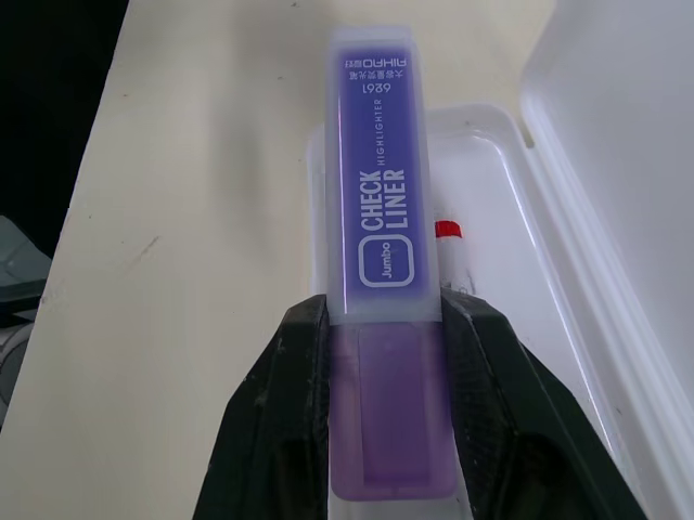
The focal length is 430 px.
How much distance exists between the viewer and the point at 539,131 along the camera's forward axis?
16.2 centimetres

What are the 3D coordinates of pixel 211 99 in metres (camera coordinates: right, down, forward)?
(-0.070, -0.087, 0.224)

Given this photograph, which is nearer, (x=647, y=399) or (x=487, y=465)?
(x=487, y=465)

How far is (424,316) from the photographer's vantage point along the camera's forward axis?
0.088 metres

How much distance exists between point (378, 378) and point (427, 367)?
1.0 centimetres

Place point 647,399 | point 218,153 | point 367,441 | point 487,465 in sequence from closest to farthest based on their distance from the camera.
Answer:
point 487,465 < point 367,441 < point 647,399 < point 218,153

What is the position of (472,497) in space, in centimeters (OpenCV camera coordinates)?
(2.2, 4.0, 7.2)

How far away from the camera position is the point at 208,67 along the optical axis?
0.239m

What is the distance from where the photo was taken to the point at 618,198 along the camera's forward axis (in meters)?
0.129

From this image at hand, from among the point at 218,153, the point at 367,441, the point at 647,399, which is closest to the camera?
the point at 367,441

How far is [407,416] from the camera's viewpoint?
86 mm

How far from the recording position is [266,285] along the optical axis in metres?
0.165

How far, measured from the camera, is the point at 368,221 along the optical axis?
0.092m

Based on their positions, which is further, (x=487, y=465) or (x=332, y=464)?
(x=332, y=464)

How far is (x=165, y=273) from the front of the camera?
17.3 cm

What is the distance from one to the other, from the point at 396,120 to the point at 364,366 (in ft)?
0.185

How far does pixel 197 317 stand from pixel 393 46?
0.115 meters

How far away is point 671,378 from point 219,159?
0.191m

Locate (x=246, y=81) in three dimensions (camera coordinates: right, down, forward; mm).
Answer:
(-52, -98, 228)

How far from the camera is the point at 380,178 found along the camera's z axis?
3.75 inches

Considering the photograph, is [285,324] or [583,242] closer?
[285,324]

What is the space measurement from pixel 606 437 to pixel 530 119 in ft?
0.381

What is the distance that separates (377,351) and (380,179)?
38 millimetres
